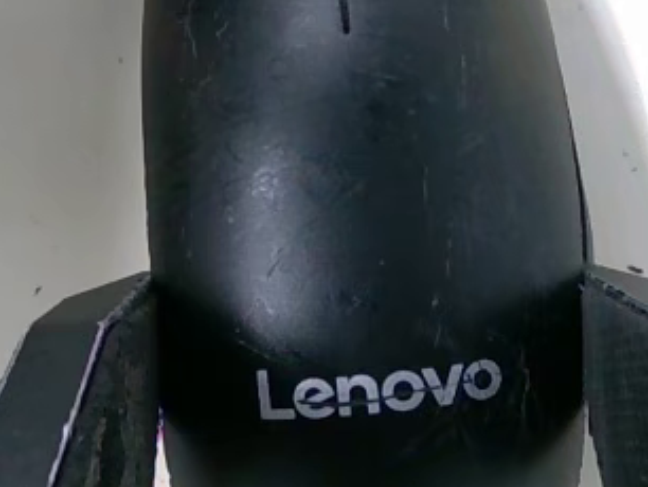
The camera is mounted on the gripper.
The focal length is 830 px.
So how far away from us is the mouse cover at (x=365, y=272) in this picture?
Approx. 8.7 cm

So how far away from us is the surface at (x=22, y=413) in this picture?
Approx. 6.3 cm

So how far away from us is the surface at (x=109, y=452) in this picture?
Approx. 7.0 cm

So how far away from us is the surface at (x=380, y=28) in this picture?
Approx. 9.8 cm

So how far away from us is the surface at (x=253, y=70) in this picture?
Approx. 9.7 cm

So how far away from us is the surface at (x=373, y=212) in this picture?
Approx. 8.9 cm

